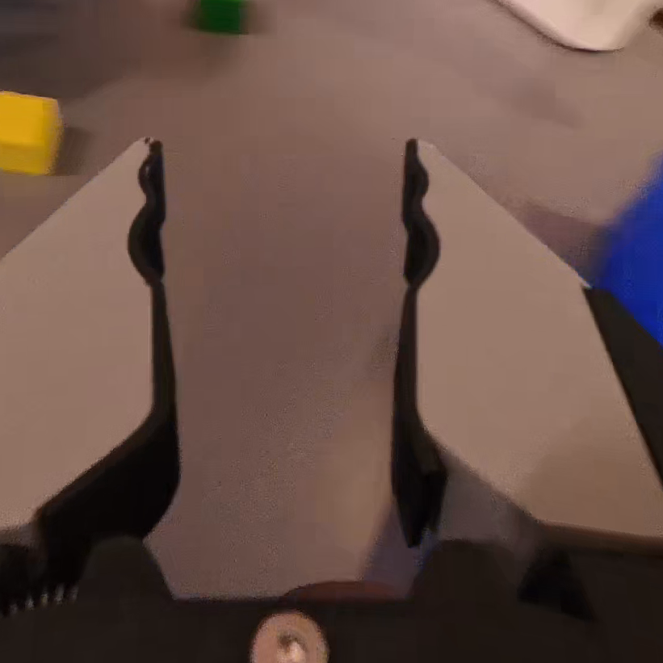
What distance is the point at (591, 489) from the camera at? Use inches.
2.8
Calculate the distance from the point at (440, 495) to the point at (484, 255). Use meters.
0.039
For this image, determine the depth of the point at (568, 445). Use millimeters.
76
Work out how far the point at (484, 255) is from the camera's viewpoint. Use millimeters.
100
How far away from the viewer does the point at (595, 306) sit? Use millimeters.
92
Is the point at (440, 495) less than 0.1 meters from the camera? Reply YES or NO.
YES
